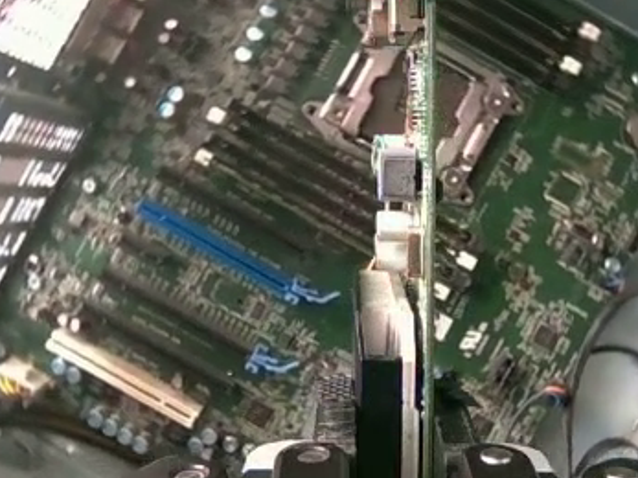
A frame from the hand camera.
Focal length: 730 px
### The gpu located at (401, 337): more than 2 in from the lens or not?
yes

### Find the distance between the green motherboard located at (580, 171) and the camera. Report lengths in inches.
15.0

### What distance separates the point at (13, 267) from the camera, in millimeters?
395

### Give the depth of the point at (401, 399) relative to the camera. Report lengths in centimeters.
12.7

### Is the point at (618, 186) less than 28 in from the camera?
yes

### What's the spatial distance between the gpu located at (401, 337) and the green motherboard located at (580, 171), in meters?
0.282

